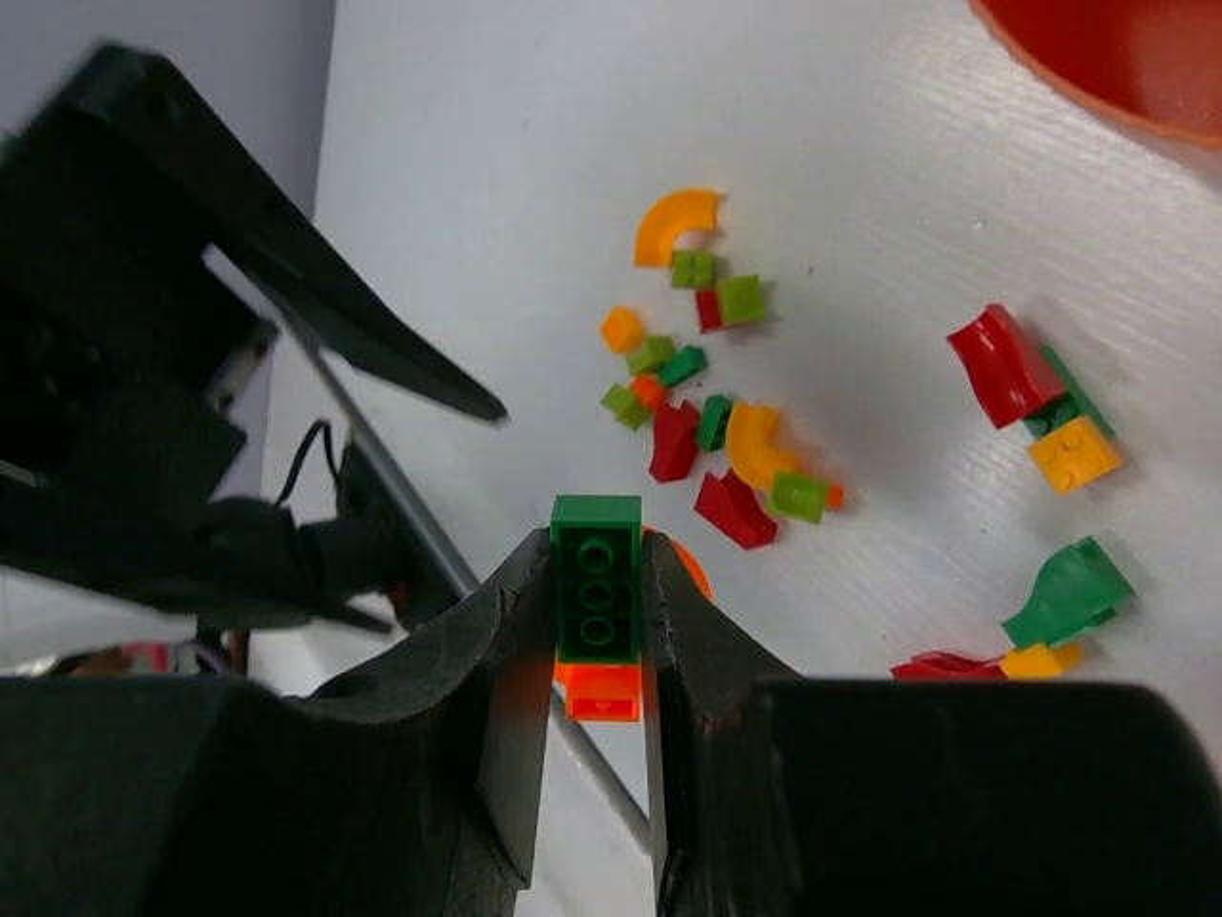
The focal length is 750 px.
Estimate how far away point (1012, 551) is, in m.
0.23
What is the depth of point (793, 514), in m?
0.27
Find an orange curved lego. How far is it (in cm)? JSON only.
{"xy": [690, 209], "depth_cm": 30.5}
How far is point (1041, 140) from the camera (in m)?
0.21
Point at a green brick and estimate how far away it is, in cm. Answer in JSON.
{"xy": [596, 530], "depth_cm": 13.2}
